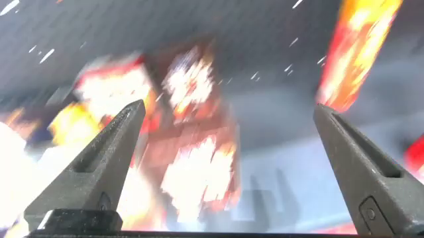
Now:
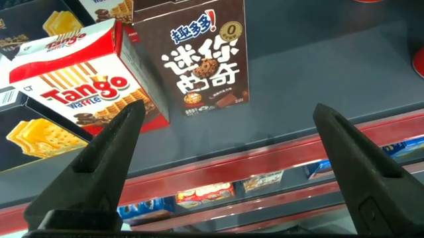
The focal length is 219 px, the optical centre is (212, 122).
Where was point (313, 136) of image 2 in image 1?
out of view
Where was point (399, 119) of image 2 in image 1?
hidden
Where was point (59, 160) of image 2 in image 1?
out of view
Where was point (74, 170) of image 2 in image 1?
on the gripper
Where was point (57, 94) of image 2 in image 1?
hidden
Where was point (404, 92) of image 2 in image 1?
hidden
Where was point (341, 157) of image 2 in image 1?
on the gripper
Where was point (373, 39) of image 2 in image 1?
hidden
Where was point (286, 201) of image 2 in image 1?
out of view
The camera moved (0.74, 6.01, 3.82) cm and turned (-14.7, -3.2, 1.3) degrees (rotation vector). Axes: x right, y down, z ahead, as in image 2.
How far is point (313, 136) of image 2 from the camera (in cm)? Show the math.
Match in image 1: out of view, so can't triangulate
Estimated depth ≈ 25.4 cm
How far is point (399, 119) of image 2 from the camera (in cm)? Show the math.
Match in image 1: hidden, so can't triangulate
Estimated depth ≈ 25.1 cm
